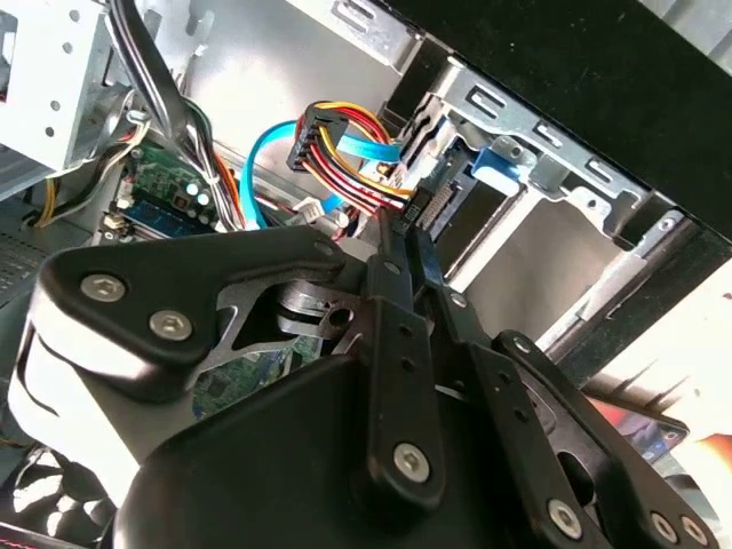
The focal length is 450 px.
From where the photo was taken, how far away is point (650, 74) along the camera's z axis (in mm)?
127

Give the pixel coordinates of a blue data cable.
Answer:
[247,183]

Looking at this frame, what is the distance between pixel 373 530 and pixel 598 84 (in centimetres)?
13.0

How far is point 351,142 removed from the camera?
19.1cm

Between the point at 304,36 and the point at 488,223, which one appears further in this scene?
the point at 304,36

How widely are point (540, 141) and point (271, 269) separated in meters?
0.098

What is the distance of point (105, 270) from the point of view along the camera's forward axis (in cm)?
7.4

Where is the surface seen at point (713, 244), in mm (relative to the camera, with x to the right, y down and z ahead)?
(119, -9, 152)

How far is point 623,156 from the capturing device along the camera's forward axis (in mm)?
139

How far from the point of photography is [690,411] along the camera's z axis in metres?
0.431

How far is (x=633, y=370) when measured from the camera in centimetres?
40.6

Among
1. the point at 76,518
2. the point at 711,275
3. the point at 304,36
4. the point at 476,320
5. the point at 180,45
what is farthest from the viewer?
the point at 76,518

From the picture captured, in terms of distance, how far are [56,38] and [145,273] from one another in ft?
0.364

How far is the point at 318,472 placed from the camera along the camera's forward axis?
64mm

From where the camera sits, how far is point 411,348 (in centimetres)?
8.9

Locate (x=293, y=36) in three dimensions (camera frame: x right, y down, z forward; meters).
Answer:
(-0.045, -0.148, 0.283)

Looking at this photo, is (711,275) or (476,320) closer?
(476,320)

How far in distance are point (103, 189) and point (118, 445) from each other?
0.315 meters
